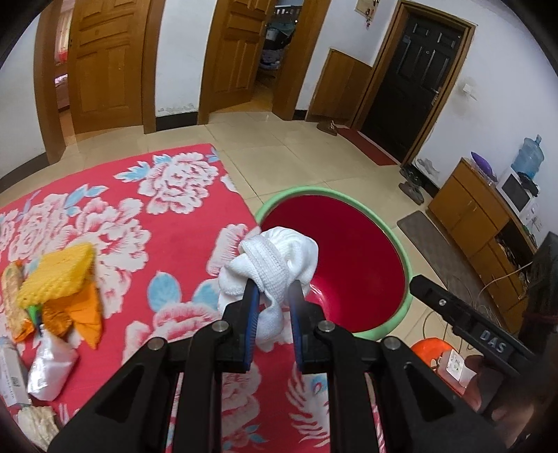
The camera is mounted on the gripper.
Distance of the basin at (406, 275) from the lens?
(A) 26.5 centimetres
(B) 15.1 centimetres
(A)
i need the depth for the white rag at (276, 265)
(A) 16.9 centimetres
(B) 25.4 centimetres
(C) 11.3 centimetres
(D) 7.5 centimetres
(C)
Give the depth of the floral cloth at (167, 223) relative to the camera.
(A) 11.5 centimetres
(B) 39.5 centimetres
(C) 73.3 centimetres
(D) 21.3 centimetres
(D)
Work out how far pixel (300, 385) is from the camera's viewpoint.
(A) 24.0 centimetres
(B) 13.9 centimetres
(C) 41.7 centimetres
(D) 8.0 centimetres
(B)
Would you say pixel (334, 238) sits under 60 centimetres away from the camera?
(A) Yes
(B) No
(A)
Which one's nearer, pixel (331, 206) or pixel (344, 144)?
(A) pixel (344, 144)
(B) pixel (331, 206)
(B)
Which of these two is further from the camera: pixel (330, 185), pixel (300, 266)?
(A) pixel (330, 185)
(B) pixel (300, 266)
(A)
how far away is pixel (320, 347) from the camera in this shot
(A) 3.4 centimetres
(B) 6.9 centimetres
(B)
